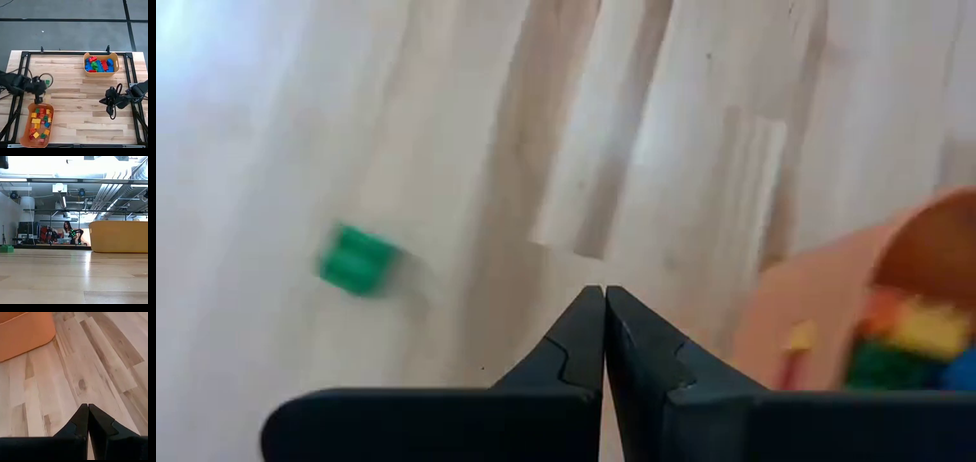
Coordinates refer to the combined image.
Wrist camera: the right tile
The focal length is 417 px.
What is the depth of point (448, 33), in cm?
26.0
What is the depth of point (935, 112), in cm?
25.8
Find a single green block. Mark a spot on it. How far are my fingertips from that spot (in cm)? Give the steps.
Where the fingertips would meet: at (607, 307), depth ~ 11.0 cm
Single green block: at (356, 258), depth ~ 22.3 cm
Forward = object depth - fingertip depth = 22.3 - 11.0 = 11.3 cm
Right of the fingertips ~ -12.5 cm
Down from the fingertips ~ -0.6 cm
Straight-line distance = sqrt(forward**2 + right**2 + down**2) = sqrt(11.3**2 + (-12.5)**2 + (-0.6)**2) = 16.9 cm
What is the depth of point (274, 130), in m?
0.253
